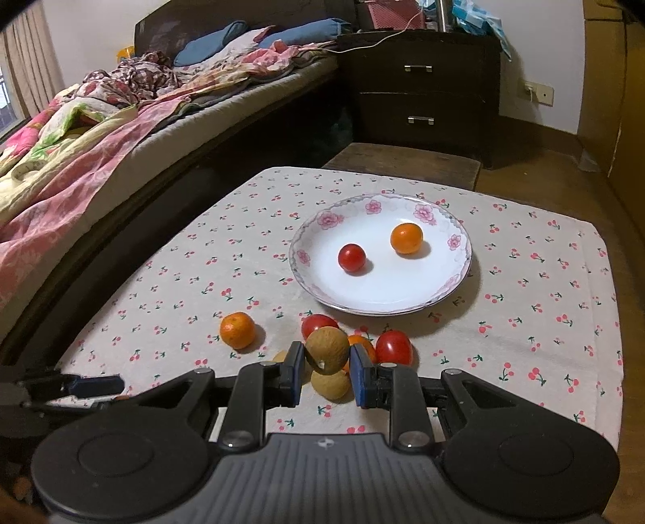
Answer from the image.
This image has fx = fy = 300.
- What's the distance from my viewpoint to the brown round fruit at (326, 350) in millimetres? A rough figure will do.
- 140 mm.
- What's the distance from my viewpoint to the small orange at (406, 238) in millimetres? A rough figure will do.
- 305 mm.
- What's the distance from my viewpoint to the flowered plate at (457, 258) in millimetres? A rough figure will do.
- 281 mm.
- What's the distance from my viewpoint to the tomato at (352, 258) in millimetres? A rough figure will do.
- 303 mm.
- What's the distance from my viewpoint to the cherry tablecloth at (544, 290) in millimetres? A rough figure will do.
- 257 mm.
- What's the distance from my viewpoint to the bed at (100, 133) in millimetres? A rough figure will do.
- 361 mm.
- Please compare the surface at (397, 111) and the surface at (292, 182) and say which is nearer to the camera.
- The surface at (292, 182) sits closer.
- i need the depth for the surface at (479, 336)
Report lengths in millimetres. A rough figure will do.
- 243 mm from the camera.
